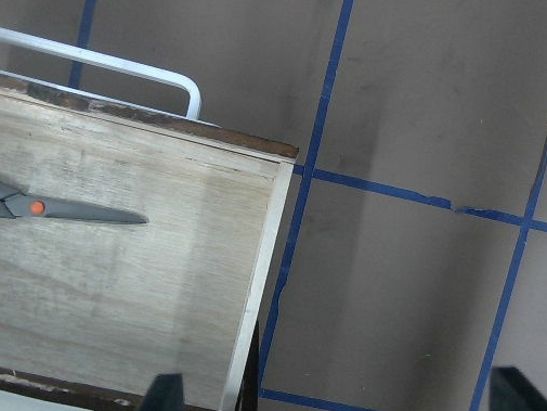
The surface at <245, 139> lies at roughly 337 mm from the camera.
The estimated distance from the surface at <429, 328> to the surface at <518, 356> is 104 mm.
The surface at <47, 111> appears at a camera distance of 353 mm.
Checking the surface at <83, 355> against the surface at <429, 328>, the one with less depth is the surface at <83, 355>.
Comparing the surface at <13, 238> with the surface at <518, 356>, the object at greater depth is the surface at <518, 356>.
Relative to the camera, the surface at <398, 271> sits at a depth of 521 mm.
